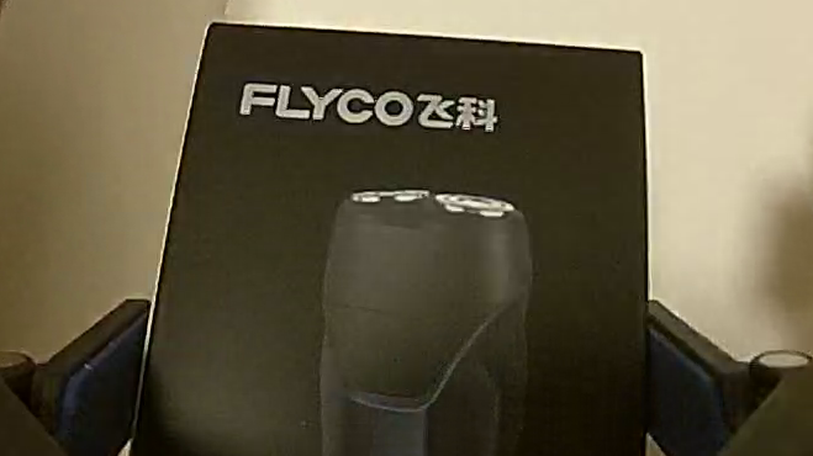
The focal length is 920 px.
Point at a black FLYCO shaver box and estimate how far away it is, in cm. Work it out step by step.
Position in the image: (405, 286)
Edge pixels: (156, 292), (644, 321)
Size in the image = sqrt((644 - 156)**2 + (321 - 292)**2) = 489 px
Real size ~ 7.4 cm
Depth = focal length * real size / size in the image = 920 * 7.4 / 489 = 13.9 cm
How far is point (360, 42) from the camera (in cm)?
15.5
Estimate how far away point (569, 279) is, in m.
0.135
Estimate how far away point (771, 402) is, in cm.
9.0
